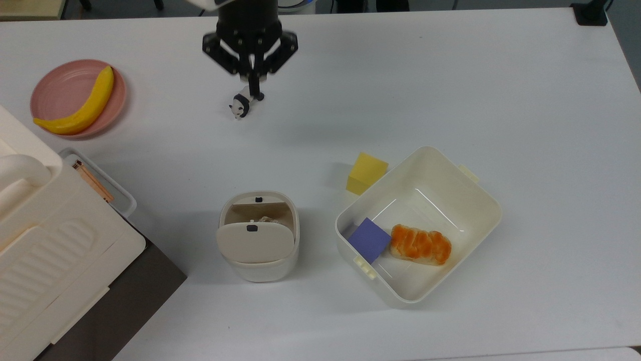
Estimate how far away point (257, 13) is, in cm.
52.1
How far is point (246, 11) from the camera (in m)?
0.517
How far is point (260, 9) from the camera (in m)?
0.520
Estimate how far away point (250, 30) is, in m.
0.537
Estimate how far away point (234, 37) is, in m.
0.573
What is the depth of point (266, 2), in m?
0.518
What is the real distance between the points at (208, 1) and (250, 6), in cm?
6.9
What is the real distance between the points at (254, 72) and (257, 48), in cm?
4.7
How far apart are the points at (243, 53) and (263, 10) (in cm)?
8.1
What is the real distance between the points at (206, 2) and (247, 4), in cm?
6.6
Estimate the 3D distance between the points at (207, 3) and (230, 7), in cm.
6.2
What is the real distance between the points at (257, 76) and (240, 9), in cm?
12.5
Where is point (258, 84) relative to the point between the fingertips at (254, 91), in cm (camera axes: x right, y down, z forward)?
0.9, -0.6, -1.8
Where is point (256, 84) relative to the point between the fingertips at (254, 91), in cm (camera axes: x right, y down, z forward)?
0.7, -0.5, -2.5
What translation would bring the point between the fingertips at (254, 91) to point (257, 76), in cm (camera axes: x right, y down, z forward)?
1.0, -1.3, -3.8
